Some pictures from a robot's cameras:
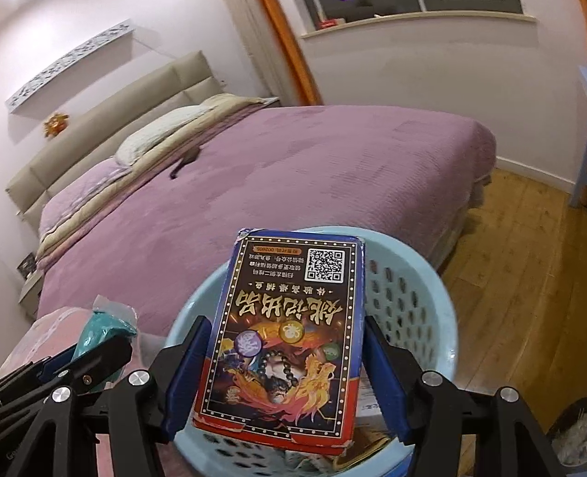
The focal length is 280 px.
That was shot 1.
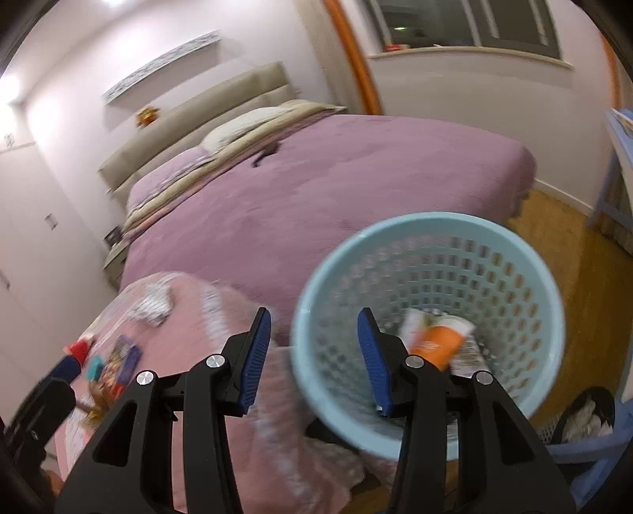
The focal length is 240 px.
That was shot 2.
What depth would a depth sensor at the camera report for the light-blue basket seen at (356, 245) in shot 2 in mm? 286 mm
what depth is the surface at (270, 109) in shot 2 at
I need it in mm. 1569 mm
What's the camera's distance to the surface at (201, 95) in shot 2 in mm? 1584 mm
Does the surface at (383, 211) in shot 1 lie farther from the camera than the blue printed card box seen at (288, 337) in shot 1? Yes
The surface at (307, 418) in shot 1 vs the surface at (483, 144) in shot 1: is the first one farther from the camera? No
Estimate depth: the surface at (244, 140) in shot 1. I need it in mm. 1278 mm
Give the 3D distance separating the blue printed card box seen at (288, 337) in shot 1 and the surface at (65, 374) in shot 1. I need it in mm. 115 mm
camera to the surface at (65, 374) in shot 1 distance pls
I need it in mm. 95 mm
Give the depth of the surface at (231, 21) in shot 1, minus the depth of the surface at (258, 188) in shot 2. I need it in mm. 1072 mm
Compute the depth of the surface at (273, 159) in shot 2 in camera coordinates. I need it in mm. 1216 mm
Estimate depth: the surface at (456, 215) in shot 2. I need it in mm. 256 mm
